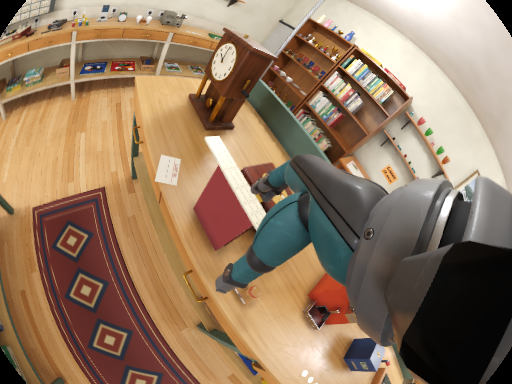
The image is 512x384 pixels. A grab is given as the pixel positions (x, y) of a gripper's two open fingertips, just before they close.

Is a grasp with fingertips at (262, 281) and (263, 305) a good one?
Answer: No

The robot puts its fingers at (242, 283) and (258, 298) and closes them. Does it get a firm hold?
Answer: Yes

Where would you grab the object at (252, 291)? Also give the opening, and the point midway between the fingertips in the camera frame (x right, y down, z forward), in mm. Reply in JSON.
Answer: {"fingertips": [[248, 281], [251, 302]], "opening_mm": 52, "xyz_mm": [-15, 236, 382]}

